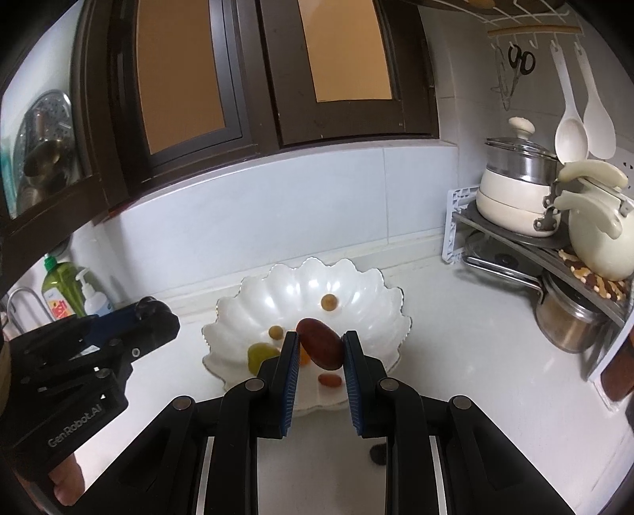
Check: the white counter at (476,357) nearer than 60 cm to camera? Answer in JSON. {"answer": true}
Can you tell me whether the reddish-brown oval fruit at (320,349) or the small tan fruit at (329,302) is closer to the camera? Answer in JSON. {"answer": "reddish-brown oval fruit"}
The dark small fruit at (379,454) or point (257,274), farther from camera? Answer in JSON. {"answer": "point (257,274)"}
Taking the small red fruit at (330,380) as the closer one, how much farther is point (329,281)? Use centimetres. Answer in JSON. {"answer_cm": 14.1}
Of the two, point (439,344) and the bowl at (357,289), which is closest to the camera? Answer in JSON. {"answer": "point (439,344)"}
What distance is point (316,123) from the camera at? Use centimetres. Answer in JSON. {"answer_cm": 40.2}
